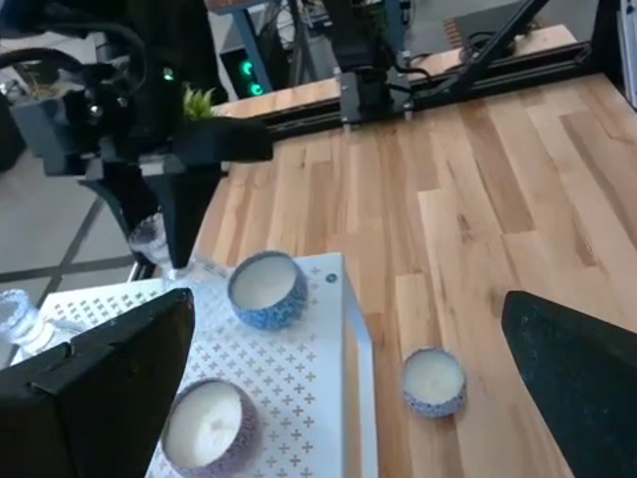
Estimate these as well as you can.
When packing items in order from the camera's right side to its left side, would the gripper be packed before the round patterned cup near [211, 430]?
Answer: yes
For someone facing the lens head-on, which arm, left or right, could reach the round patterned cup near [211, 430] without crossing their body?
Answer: right
